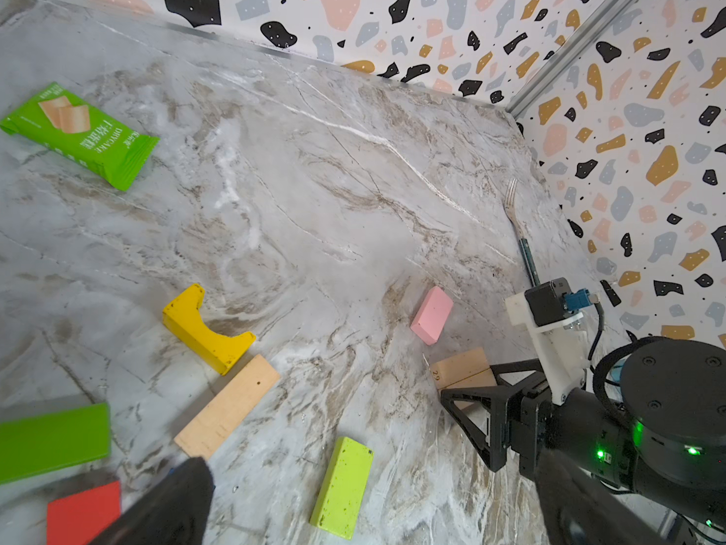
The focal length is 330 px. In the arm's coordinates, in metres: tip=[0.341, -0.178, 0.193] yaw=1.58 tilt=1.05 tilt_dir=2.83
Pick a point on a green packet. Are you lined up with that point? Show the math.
Green packet: pixel (55, 119)
Going straight down, the gripper lands at: (244, 483)
Error right in the picture ≈ -0.180 m
Error up in the picture ≈ 0.224 m
Picture right, in the arm's axes = (cos(yaw), sin(yaw)) = (cos(1.58), sin(1.58)) = (-0.009, 1.000)
Picture up, in the arm's axes = (-sin(yaw), cos(yaw)) = (-1.000, -0.009)
Move = error right × picture right + error up × picture up = -0.180 × (-0.009, 1.000) + 0.224 × (-1.000, -0.009) = (-0.222, -0.182) m
Goal = tip + move = (0.341, -0.178) + (-0.222, -0.182) = (0.119, -0.360) m
Length of the move = √((-0.222)² + (-0.182)²) = 0.287 m
Lined up (within 0.02 m)? 0.287 ≥ 0.02, so no
